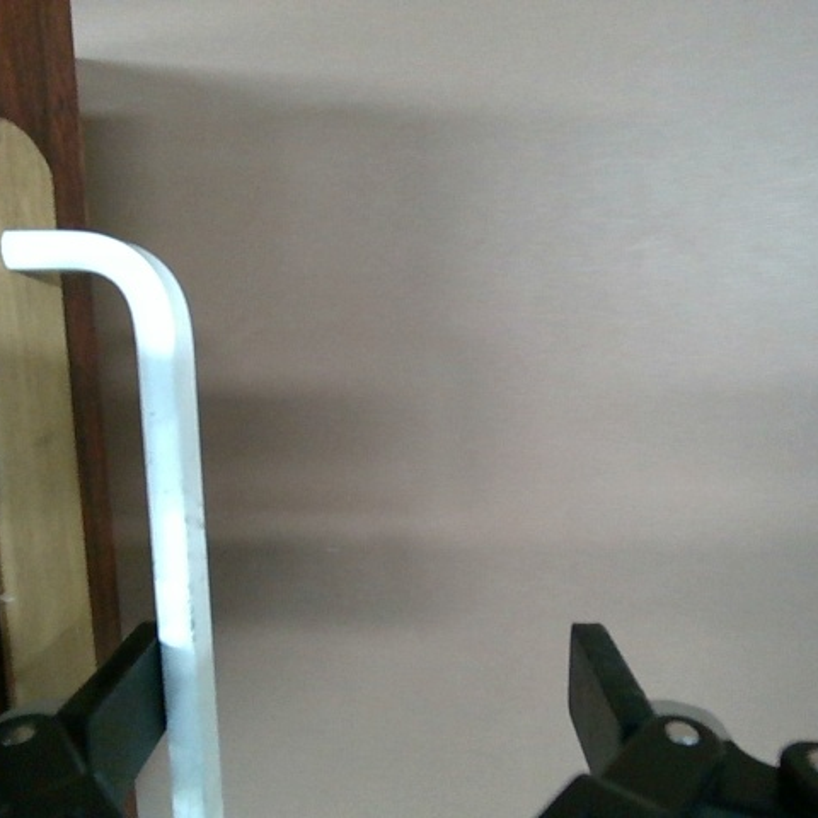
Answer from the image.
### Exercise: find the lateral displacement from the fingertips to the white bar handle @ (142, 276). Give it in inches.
1.7 inches left

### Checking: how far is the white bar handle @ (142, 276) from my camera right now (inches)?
5.0 inches

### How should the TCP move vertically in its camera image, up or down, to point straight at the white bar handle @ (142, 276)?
up

